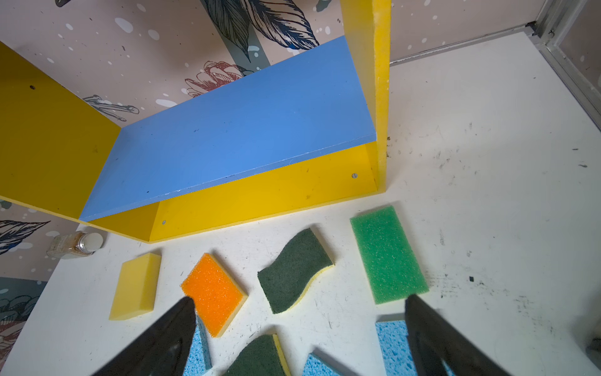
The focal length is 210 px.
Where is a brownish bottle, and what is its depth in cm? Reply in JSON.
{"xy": [76, 244], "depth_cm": 49.1}
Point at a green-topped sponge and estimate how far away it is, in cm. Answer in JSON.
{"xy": [388, 254], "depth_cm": 29.2}
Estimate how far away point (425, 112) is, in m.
0.393
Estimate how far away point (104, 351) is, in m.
0.392
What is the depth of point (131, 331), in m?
0.391
